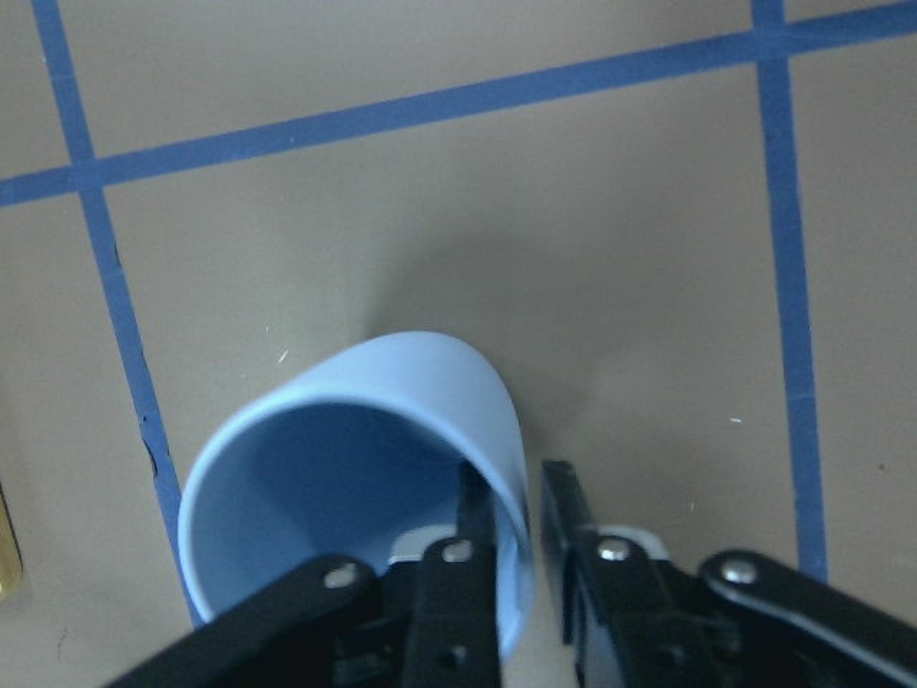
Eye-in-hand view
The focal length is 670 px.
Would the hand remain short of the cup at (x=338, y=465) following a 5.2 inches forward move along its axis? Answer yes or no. no
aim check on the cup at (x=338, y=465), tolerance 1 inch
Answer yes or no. no
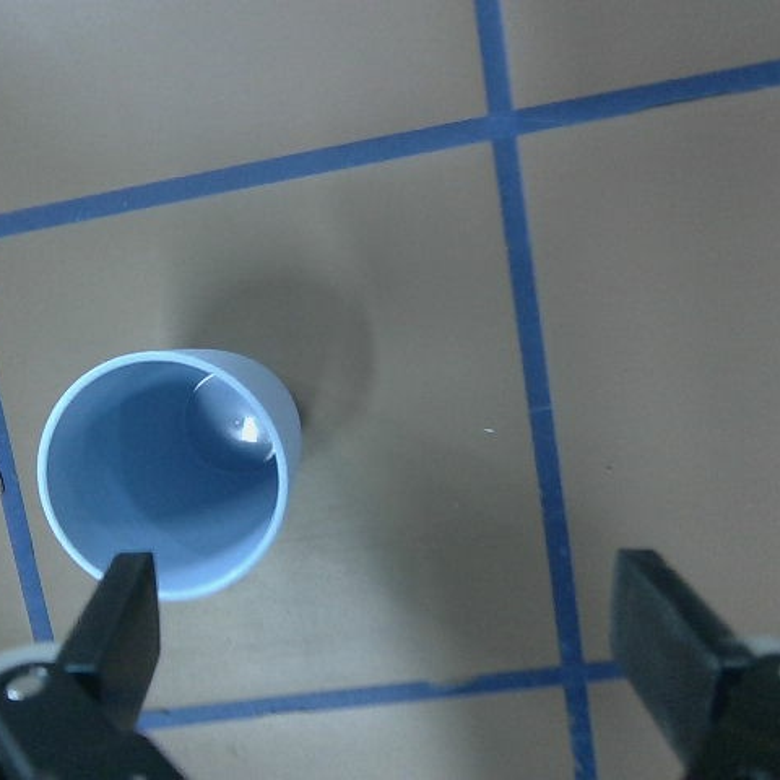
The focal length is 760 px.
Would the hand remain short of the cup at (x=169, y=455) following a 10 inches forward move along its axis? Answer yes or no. no
